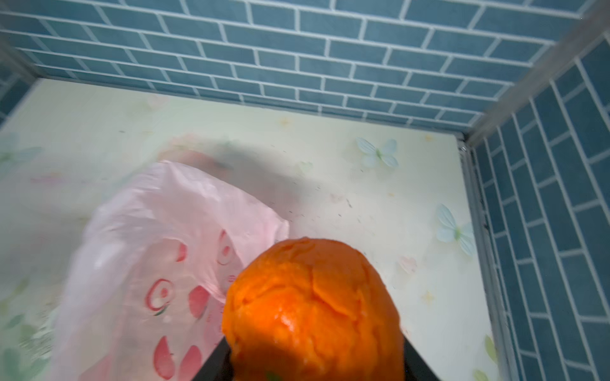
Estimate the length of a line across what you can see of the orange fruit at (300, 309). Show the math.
True size ≈ 5.9 cm
Edges: (224, 309), (396, 309)
Apparent size = 396 - 224 = 172 px
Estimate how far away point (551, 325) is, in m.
0.396
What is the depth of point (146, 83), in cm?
59.3
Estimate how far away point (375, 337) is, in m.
0.063
